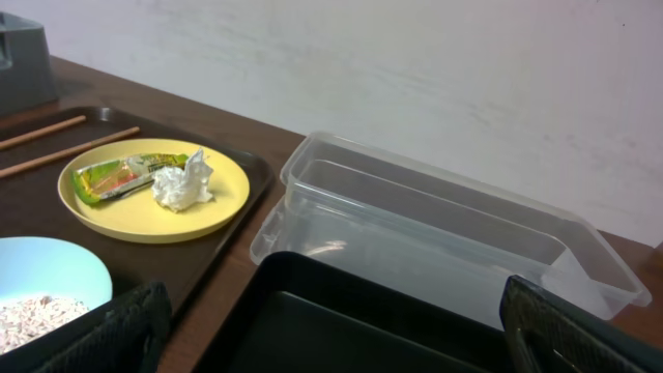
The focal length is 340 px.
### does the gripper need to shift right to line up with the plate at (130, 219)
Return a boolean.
false

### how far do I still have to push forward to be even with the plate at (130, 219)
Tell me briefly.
21 cm from the fingertips.

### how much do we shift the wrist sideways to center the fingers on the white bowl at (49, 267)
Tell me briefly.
Estimate: 19 cm left.

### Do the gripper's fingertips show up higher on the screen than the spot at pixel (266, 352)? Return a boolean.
True.

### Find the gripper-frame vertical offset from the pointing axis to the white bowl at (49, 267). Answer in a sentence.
The gripper should go 8 cm down.

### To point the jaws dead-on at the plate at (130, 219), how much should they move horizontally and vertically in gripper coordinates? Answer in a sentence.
You'd move 19 cm left and 9 cm down.

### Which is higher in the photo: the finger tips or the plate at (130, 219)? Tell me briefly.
In the photo, the plate at (130, 219) appears higher than the finger tips.

